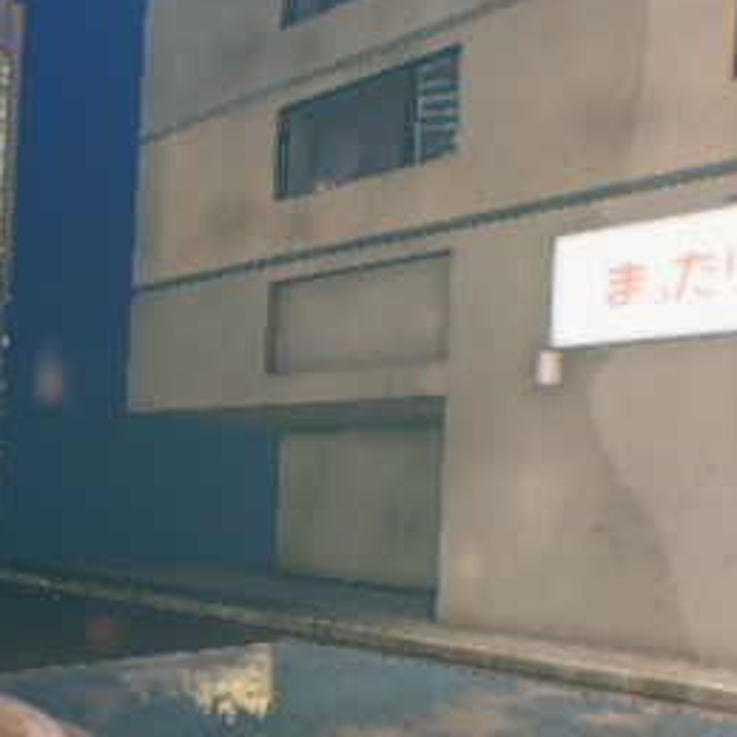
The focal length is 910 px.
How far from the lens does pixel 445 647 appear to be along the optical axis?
1074 cm

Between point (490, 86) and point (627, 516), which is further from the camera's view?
point (490, 86)

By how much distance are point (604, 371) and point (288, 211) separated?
6469mm

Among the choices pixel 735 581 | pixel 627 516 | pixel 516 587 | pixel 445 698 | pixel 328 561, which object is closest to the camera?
pixel 445 698

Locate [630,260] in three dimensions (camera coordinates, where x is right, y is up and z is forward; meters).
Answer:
(3.13, 1.23, 11.70)

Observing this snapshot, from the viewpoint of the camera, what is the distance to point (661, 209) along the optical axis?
465 inches

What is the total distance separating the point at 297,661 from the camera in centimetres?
1007

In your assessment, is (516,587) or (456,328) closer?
(516,587)

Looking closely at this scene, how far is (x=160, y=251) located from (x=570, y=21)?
8.63 meters

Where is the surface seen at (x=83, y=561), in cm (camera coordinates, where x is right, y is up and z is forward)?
(-679, -464, 2069)

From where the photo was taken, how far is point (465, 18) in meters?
14.2

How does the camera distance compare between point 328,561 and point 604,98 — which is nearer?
point 604,98

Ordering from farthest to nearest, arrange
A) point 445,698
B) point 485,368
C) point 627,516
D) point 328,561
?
point 328,561, point 485,368, point 627,516, point 445,698

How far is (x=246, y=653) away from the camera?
10453 millimetres

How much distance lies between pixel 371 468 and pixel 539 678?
32.9 ft

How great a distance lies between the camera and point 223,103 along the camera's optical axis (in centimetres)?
1735

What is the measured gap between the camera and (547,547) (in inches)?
471

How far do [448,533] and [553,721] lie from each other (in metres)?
5.17

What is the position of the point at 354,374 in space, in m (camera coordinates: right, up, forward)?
(-0.27, -0.17, 14.45)

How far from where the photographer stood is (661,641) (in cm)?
1088

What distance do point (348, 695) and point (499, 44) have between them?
947cm

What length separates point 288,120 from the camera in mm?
16665

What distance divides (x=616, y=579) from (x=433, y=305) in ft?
16.1
